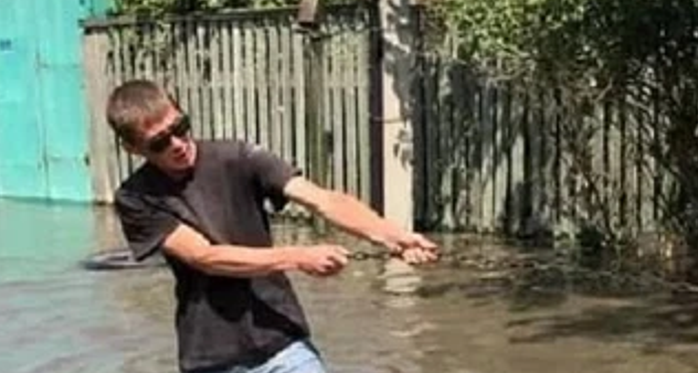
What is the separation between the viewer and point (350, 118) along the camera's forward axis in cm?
1603

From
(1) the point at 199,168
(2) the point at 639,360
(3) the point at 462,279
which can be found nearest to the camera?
(1) the point at 199,168

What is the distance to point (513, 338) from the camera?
10116mm

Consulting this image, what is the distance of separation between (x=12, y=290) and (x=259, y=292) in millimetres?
5754

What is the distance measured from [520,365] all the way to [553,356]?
0.82 ft

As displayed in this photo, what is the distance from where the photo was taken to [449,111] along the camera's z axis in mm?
15176

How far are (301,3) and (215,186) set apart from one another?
9.13m

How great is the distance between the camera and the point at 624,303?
36.2ft

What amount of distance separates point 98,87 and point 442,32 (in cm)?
592

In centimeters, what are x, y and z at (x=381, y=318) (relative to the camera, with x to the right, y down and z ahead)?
(19, 80, 1109)

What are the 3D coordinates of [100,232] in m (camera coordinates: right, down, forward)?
(-2.25, 0.42, 16.82)

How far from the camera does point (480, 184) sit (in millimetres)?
15003

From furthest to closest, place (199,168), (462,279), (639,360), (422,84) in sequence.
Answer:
(422,84)
(462,279)
(639,360)
(199,168)

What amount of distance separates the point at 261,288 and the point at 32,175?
13.6 metres

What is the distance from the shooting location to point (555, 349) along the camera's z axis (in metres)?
9.69

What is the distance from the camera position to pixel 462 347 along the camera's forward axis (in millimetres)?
9965

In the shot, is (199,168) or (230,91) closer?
(199,168)

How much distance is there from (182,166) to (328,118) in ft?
28.6

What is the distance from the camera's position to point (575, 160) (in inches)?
540

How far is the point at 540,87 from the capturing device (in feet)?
44.1

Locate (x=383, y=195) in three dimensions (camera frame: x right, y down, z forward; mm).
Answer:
(288, 74, 15529)

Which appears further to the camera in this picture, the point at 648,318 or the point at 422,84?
the point at 422,84

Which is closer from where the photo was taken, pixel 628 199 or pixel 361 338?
pixel 361 338
